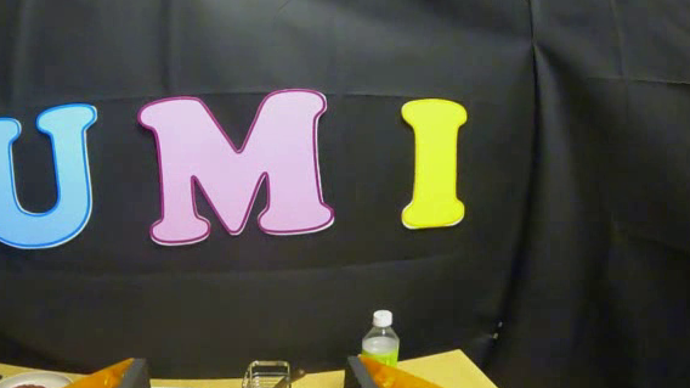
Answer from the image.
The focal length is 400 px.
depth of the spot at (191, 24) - 27.0 in
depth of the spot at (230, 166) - 28.8 in
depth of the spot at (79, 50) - 24.7 in
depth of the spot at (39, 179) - 24.6 in
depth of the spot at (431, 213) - 34.0 in
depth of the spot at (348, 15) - 30.6 in
